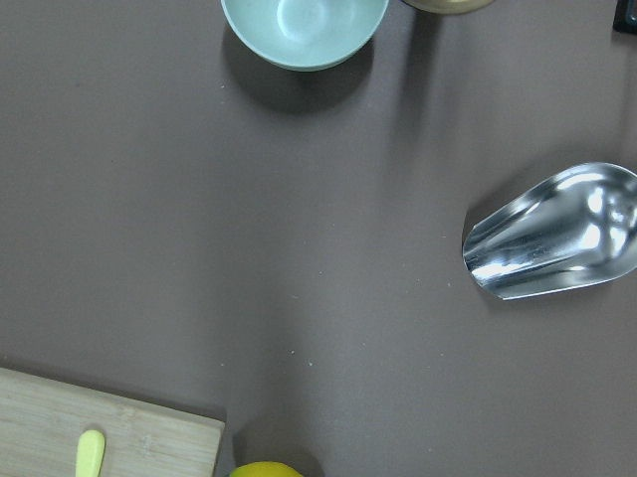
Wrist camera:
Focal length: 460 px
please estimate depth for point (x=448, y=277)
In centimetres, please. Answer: 41.2 cm
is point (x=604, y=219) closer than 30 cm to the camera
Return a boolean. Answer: false
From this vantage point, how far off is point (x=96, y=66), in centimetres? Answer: 41.6 cm
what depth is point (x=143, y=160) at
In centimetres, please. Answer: 41.6 cm
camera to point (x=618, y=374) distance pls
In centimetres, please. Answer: 41.0 cm
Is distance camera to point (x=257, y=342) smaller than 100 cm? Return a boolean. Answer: true
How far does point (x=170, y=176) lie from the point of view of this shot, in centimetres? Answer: 41.6 cm
